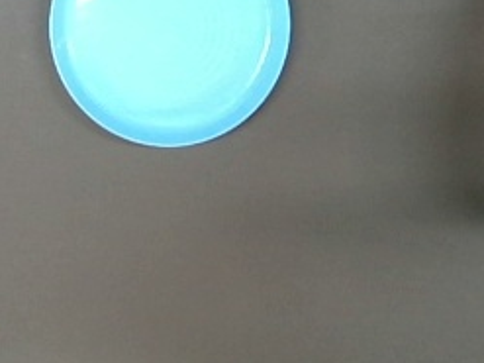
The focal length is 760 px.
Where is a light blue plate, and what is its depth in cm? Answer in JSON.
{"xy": [169, 12], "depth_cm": 59.5}
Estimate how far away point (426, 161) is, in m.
0.62
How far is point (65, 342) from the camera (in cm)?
65.2
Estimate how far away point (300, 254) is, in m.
0.63
